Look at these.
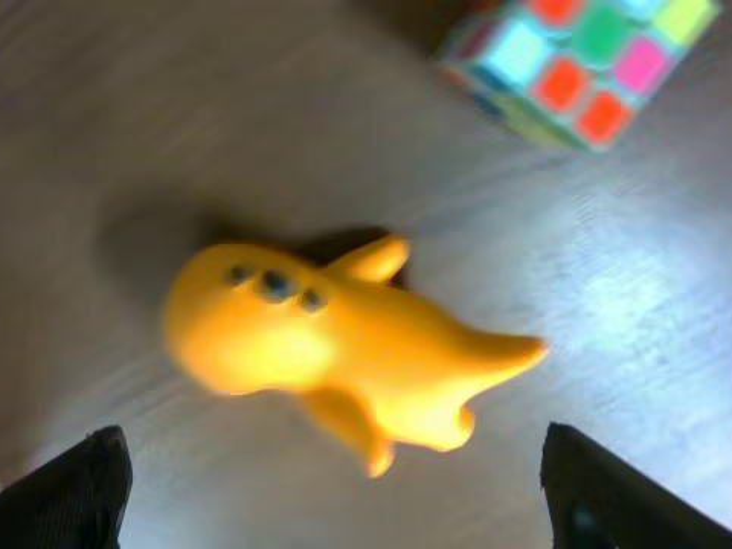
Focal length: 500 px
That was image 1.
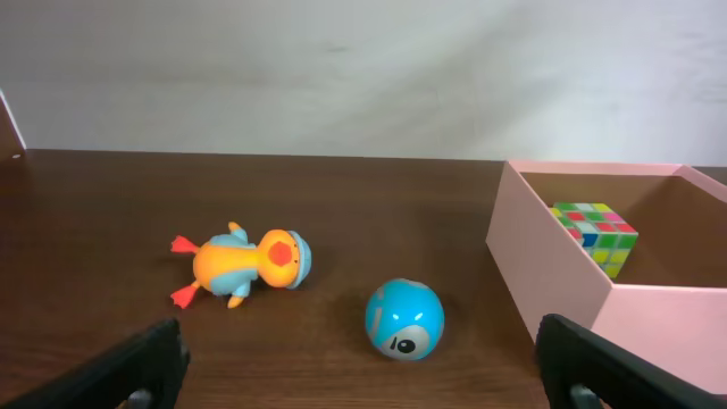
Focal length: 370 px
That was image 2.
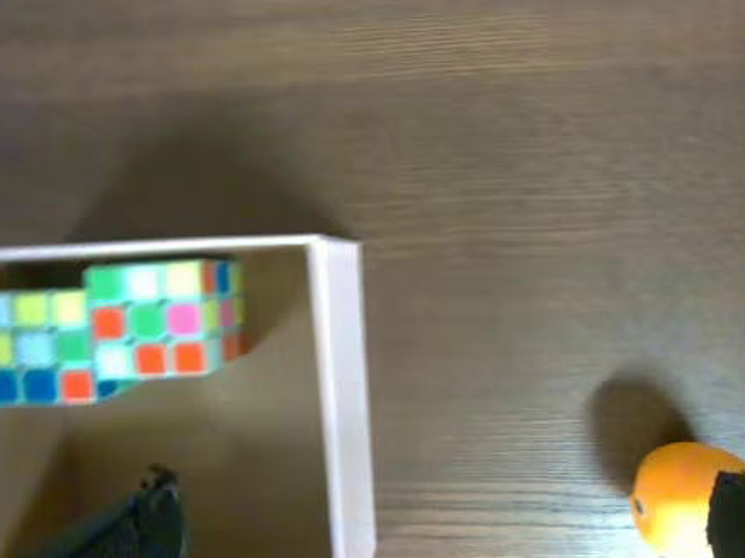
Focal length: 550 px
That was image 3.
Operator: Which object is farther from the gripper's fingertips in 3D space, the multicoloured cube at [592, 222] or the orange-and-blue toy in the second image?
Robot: The multicoloured cube.
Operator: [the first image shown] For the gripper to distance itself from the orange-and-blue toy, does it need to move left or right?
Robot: Right.
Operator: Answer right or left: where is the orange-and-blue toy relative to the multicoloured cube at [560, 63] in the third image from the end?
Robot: Left.
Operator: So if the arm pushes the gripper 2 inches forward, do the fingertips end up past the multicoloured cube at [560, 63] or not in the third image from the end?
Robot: Nope.
